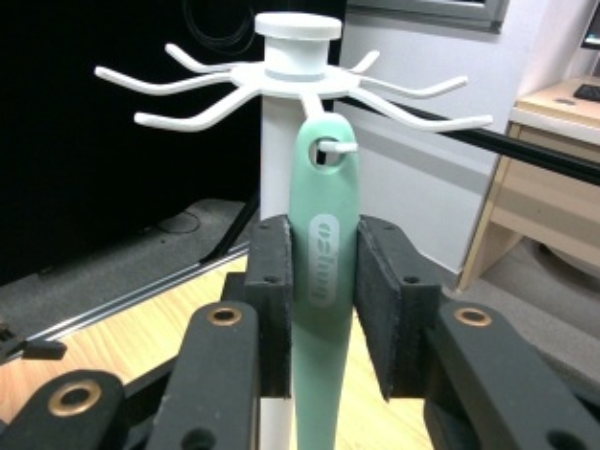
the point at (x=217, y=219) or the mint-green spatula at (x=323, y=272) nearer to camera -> The mint-green spatula at (x=323, y=272), it seems.
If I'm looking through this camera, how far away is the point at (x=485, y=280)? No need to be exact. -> Looks like 182 cm.
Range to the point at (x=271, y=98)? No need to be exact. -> Close to 14 cm.
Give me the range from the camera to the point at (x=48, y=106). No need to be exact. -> Roughly 123 cm.
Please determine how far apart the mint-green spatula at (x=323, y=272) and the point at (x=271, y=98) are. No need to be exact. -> Roughly 7 cm in a straight line.
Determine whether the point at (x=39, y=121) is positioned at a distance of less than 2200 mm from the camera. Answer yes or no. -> Yes
